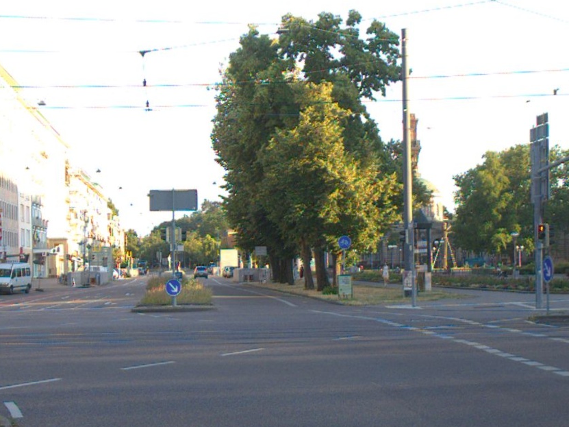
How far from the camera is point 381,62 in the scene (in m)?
69.1

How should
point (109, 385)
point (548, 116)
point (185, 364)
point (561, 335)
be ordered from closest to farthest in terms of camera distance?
point (109, 385)
point (185, 364)
point (561, 335)
point (548, 116)

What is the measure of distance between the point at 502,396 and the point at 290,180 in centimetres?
4621

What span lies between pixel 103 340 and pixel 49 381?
851 centimetres

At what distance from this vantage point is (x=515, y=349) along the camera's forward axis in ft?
66.3

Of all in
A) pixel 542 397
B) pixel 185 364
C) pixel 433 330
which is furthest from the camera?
pixel 433 330

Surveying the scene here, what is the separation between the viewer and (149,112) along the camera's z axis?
28.9 meters

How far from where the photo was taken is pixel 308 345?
21.4m

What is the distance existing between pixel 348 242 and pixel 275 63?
1989 centimetres

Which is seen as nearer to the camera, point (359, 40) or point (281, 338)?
point (281, 338)

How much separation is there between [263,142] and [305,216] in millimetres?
9638

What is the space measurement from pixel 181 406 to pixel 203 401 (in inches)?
17.9

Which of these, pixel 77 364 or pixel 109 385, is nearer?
pixel 109 385

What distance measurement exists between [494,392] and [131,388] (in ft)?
15.7

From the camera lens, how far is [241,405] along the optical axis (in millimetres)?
12949

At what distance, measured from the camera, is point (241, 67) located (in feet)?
226

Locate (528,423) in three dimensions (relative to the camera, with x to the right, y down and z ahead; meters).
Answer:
(2.54, 2.08, 11.64)

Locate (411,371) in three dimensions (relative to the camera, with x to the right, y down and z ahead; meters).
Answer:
(1.92, 2.29, 16.88)

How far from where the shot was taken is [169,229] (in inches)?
1813

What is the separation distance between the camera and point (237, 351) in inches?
788

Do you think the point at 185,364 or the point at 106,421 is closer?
the point at 106,421

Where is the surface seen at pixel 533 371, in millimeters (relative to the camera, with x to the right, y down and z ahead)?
(3695, 2242, 16675)

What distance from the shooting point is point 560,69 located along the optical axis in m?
23.9
